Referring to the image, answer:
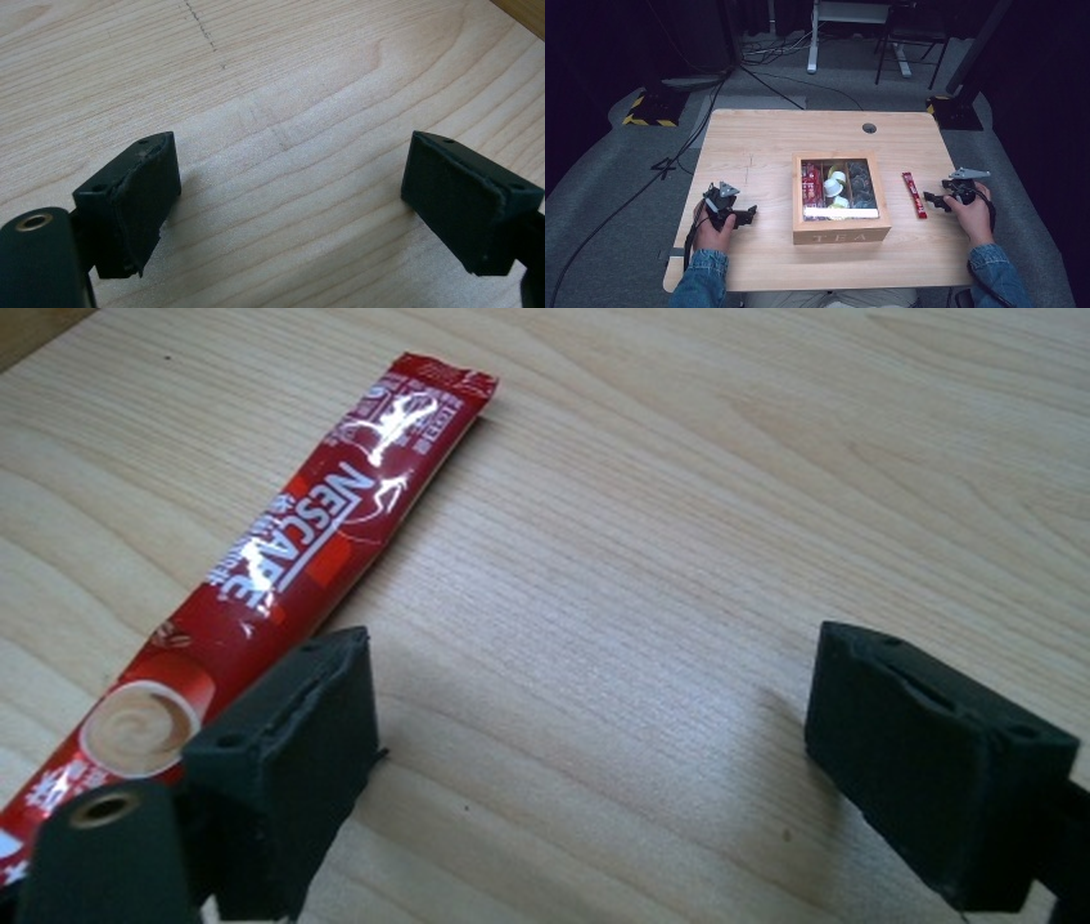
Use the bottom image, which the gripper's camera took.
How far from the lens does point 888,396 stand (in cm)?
14.6

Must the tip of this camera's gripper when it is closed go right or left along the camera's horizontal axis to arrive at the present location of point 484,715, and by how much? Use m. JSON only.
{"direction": "left", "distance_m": 0.020}

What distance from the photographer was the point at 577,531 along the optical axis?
0.12 meters

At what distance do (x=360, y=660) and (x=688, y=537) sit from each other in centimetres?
7.6

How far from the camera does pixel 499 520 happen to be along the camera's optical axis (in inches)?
4.99

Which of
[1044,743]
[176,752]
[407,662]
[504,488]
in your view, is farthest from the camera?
[504,488]

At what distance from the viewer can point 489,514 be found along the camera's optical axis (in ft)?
0.42

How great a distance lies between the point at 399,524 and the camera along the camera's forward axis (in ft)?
0.41

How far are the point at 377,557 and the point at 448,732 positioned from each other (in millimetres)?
43

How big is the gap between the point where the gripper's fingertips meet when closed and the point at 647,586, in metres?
0.02

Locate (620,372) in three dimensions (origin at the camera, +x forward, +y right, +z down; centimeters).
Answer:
(15.0, 2.1, -6.6)

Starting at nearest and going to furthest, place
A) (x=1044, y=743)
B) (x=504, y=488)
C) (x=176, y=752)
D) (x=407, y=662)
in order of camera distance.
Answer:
(x=1044, y=743) → (x=176, y=752) → (x=407, y=662) → (x=504, y=488)

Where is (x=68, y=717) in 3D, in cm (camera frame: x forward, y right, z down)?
(10.4, -8.9, 1.9)

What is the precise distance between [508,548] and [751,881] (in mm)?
79

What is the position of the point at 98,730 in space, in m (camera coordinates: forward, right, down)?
(0.085, -0.068, 0.018)

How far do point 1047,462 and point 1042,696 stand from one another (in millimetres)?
65

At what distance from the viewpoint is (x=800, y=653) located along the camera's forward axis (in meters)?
0.11

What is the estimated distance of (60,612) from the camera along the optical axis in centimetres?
11.5

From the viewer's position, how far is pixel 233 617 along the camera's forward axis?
96 mm

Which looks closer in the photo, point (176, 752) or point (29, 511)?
point (176, 752)

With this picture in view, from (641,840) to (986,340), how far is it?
0.560 ft

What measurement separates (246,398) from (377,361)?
0.118 ft

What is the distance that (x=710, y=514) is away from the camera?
12.7cm

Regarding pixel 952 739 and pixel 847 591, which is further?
pixel 847 591

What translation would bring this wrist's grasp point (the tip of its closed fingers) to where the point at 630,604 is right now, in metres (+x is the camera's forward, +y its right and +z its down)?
(0.003, 0.009, -0.009)

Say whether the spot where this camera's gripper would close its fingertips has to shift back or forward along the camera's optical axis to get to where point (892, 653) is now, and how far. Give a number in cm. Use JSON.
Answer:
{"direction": "back", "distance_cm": 3.8}
